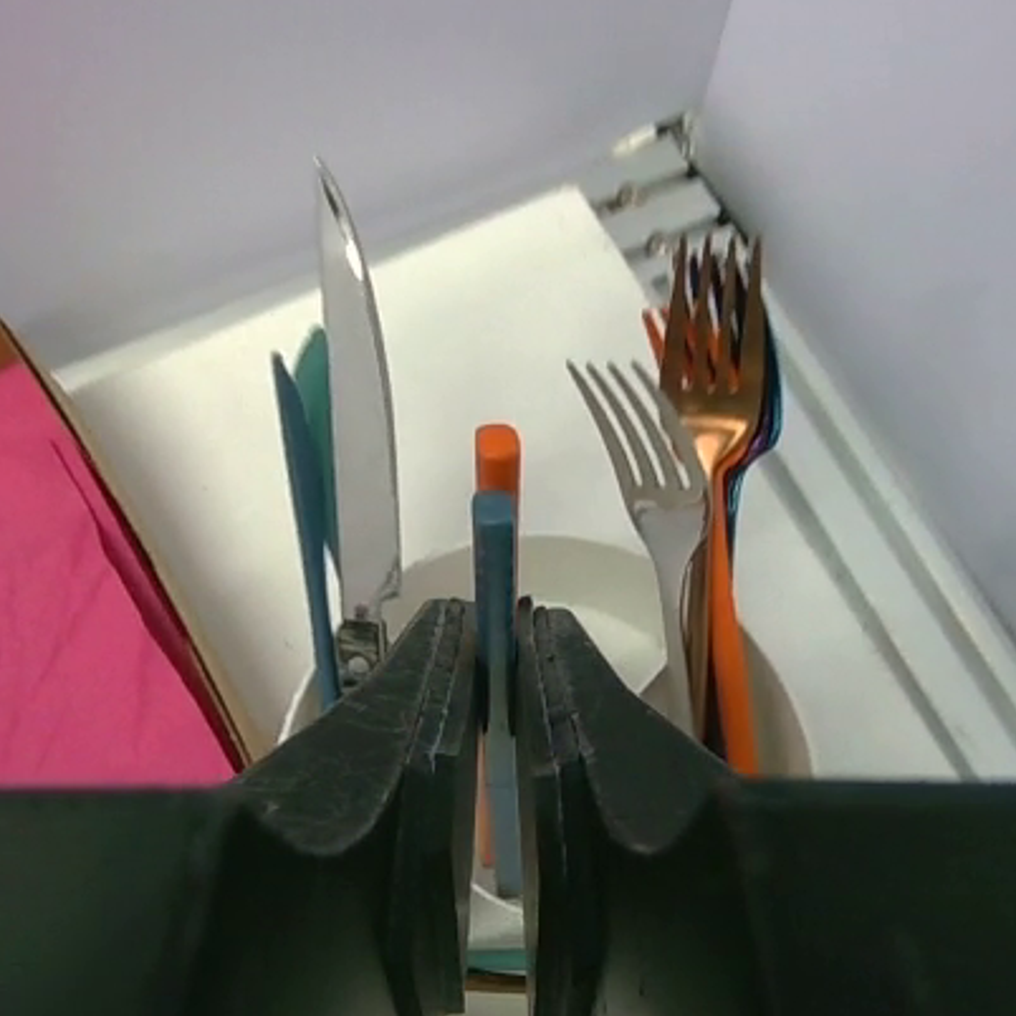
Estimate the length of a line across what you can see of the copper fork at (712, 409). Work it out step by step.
Actual span ≈ 12.1 cm
Edges: (712, 256), (712, 688)
Apparent span = 688 − 256 = 432 px
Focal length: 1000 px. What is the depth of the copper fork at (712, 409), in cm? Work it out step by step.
Depth = focal length × actual span / apparent span = 1000 × 12.1 / 432 = 28.0 cm
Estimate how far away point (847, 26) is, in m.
0.371
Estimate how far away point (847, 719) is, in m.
0.373
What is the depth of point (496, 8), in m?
0.371
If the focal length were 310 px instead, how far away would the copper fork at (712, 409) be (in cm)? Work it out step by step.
Depth = focal length × actual span / apparent span = 310 × 12.1 / 432 = 8.7 cm
